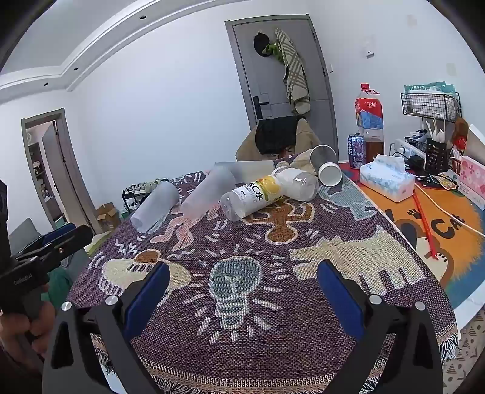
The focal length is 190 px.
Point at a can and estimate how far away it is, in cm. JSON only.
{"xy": [356, 144], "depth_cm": 48.8}
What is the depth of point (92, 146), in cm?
185.9
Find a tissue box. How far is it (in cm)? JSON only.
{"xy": [386, 175], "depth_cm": 33.5}
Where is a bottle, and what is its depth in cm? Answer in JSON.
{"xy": [299, 184], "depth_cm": 38.4}
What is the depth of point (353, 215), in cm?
31.3
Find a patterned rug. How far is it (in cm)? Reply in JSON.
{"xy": [243, 318], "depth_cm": 19.6}
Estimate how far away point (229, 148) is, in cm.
186.1
